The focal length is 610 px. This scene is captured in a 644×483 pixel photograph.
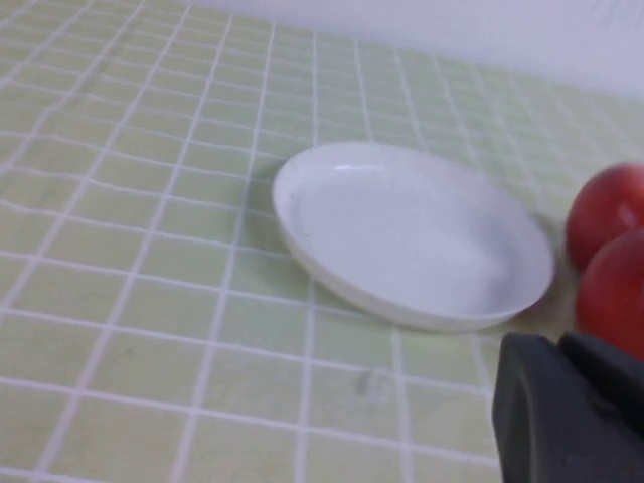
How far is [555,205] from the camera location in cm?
50.0

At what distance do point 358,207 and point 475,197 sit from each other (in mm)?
95

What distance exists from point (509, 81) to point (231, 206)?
0.47m

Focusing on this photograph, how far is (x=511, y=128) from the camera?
0.61 metres

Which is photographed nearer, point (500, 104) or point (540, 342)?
point (540, 342)

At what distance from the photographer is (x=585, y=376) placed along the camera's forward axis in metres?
0.09

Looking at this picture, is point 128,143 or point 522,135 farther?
point 522,135

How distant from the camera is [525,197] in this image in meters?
0.50

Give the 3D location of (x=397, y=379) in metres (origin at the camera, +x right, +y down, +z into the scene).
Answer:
(0.040, 0.063, 0.309)

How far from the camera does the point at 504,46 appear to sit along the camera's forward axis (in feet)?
2.35

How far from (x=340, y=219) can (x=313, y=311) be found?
93 millimetres

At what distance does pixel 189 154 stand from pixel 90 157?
6.6 centimetres

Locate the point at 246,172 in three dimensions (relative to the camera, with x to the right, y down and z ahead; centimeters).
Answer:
(-5.1, -5.8, 43.0)

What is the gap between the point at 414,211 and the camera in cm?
43.5

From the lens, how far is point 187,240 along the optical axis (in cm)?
35.4

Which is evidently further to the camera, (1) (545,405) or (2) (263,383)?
(2) (263,383)

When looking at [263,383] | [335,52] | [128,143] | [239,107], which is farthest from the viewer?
[335,52]

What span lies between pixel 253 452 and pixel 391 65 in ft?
1.72

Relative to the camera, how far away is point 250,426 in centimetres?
26.5

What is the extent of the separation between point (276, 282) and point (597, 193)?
21.8cm

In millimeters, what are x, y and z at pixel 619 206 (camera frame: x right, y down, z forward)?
(187, -30, 383)

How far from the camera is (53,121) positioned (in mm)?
426

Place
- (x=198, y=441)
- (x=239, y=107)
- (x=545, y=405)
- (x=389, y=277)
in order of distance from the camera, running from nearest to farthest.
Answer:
(x=545, y=405) < (x=198, y=441) < (x=389, y=277) < (x=239, y=107)
